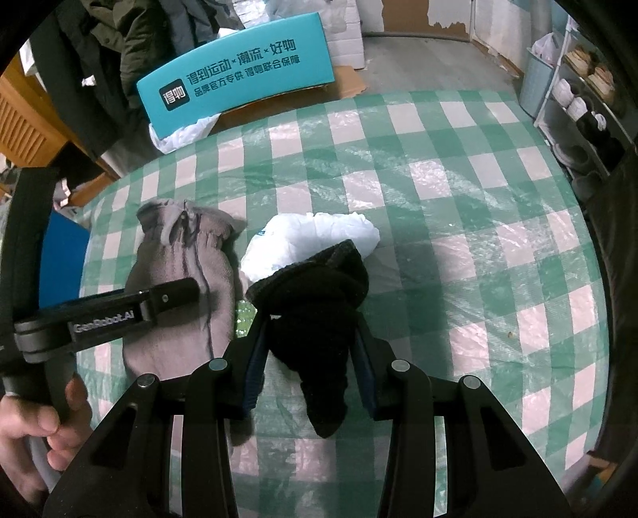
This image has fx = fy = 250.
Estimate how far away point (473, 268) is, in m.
0.154
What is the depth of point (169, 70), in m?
0.273
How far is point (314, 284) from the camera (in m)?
0.099
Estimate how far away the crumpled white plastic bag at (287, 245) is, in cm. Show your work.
Physical size ≈ 9.0 cm
Edges: (241, 258), (371, 222)
Size in pixels = √((371 - 241)² + (258 - 222)²) = 135 px
Distance = focal length · physical size / size in pixels = 250 · 9.0 / 135 = 16.7 cm
